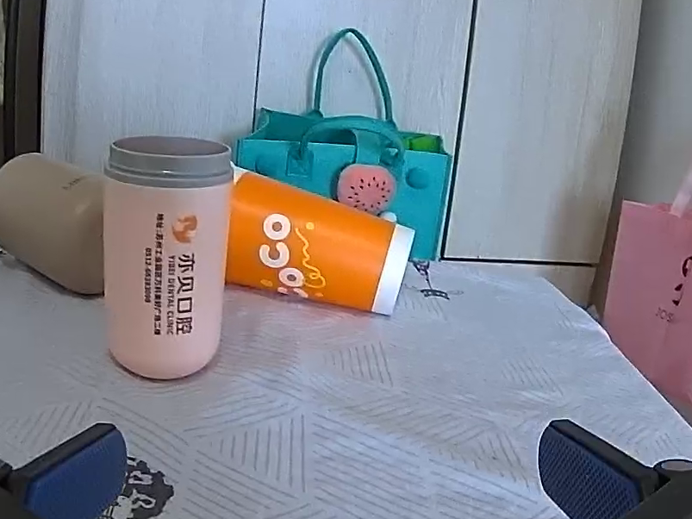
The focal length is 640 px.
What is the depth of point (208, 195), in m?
0.28
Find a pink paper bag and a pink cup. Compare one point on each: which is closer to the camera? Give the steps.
Pink paper bag: pixel (687, 303), depth ≈ 81.8 cm
Pink cup: pixel (165, 259), depth ≈ 27.7 cm
Comparison: 27.7 < 81.8
Closer: pink cup
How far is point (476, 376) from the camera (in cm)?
35.4
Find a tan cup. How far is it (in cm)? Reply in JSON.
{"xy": [46, 221], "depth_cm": 36.6}
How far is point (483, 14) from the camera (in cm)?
99.0
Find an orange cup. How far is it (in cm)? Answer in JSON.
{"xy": [316, 255], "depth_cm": 39.3}
